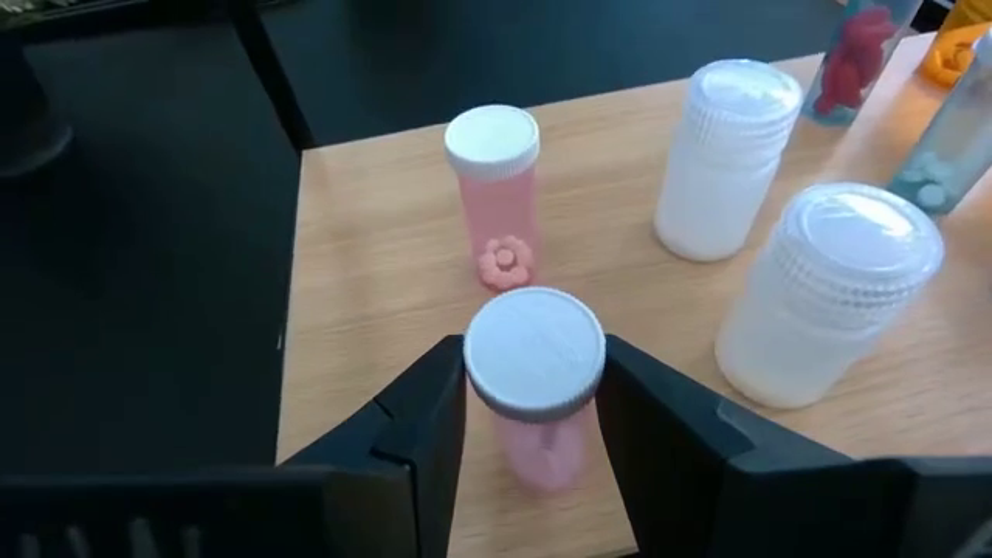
need to line up on the white cap seen at x=533, y=355, how much each way
Give it in cm.
left by 0.3, up by 1.1

